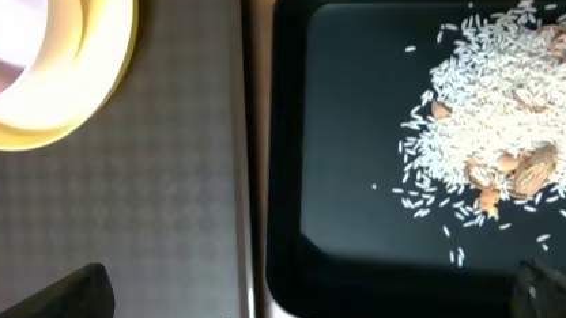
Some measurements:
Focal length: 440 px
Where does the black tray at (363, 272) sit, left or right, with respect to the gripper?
right

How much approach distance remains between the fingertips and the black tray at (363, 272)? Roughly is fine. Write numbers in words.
five inches

